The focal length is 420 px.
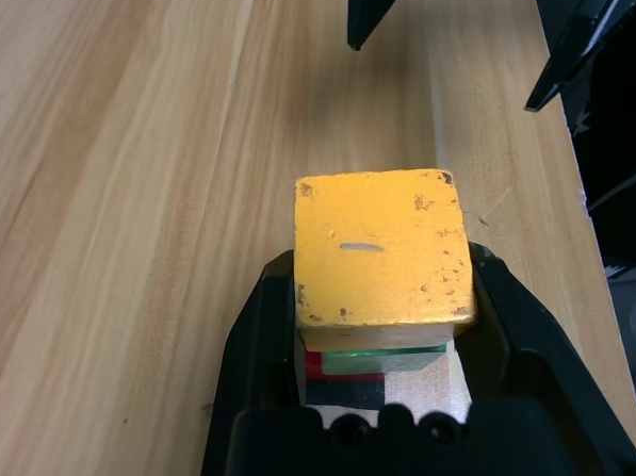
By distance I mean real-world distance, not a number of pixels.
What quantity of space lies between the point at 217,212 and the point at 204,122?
0.230 ft

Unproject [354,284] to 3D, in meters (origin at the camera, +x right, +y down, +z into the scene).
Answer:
(0.009, 0.011, 0.102)

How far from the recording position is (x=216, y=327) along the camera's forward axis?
8.73 inches

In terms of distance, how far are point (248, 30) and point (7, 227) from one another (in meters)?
0.214

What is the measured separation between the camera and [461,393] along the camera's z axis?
0.694ft

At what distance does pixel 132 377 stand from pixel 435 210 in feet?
0.577

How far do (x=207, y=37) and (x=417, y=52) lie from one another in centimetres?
15.8

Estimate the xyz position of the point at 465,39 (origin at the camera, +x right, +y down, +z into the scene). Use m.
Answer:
(0.114, -0.154, 0.327)

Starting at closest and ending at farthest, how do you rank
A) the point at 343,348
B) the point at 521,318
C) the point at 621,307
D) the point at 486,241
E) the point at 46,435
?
the point at 521,318
the point at 343,348
the point at 46,435
the point at 486,241
the point at 621,307

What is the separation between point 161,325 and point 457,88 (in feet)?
0.826

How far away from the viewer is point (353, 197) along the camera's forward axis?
0.113 metres

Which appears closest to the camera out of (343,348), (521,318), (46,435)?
(521,318)

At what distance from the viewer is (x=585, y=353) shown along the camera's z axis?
219 mm

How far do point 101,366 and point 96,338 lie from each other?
0.051ft

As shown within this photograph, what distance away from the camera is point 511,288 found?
0.095 meters

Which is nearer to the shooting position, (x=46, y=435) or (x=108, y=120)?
(x=46, y=435)

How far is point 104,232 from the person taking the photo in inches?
9.57

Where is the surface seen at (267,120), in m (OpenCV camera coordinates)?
(-0.034, -0.079, 0.284)

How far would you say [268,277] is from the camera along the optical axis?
0.348 ft

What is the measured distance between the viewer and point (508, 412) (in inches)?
2.43

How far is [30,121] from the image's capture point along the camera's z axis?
0.886ft

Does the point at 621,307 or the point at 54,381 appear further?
the point at 621,307

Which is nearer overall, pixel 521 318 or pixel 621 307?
pixel 521 318
